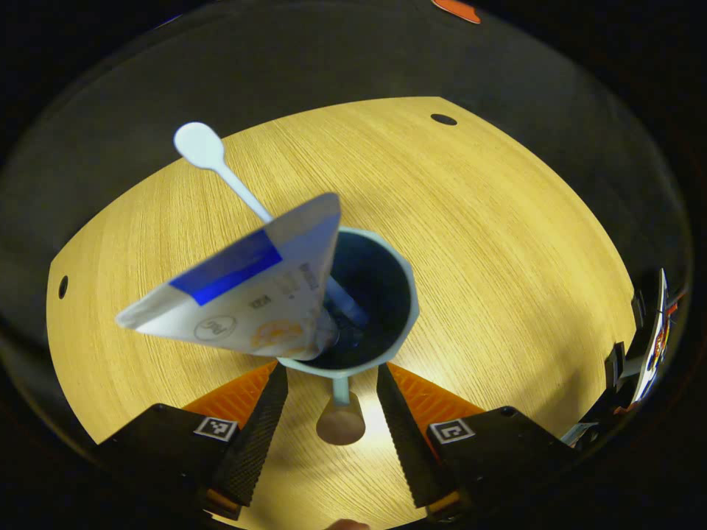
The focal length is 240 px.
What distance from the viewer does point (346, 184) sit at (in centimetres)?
30.8

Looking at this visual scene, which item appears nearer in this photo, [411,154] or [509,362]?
[509,362]

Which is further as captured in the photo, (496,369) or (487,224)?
(487,224)

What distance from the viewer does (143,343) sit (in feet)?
0.65

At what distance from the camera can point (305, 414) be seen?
179mm

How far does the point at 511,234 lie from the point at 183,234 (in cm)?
47.5

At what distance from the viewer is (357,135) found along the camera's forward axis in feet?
1.16

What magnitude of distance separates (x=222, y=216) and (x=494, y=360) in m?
0.40

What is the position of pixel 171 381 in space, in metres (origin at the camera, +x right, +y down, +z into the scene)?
(-0.212, 0.158, 0.183)

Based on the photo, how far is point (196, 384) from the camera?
0.19m

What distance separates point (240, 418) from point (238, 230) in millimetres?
258

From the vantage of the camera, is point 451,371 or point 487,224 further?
point 487,224

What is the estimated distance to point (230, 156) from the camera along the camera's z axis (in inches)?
12.55

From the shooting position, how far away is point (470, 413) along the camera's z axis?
74 millimetres

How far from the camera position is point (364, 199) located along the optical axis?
0.981ft

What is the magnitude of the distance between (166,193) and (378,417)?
47.8 centimetres

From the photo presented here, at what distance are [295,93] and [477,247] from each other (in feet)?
1.23

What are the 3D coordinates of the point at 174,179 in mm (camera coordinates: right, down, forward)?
(-317, -180, 306)

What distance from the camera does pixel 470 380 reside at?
199 millimetres

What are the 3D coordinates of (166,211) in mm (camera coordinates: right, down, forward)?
(-297, -101, 282)

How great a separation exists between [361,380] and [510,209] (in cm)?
35.2
